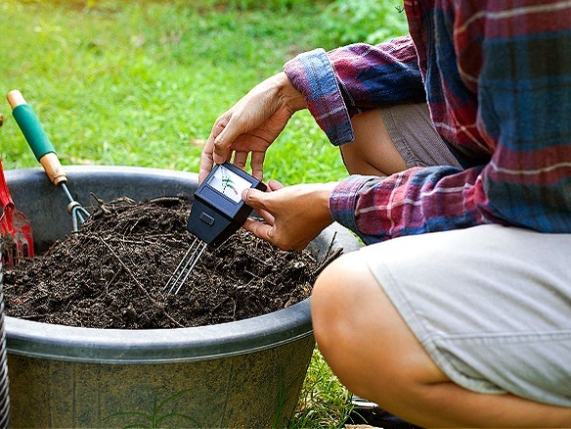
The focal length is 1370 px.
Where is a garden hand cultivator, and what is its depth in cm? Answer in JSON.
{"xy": [44, 153], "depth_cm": 226.9}
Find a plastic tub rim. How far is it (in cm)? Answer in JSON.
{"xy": [160, 339], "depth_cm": 179.7}
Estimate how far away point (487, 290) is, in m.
1.704
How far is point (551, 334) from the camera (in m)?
1.691
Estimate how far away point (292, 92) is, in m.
2.149
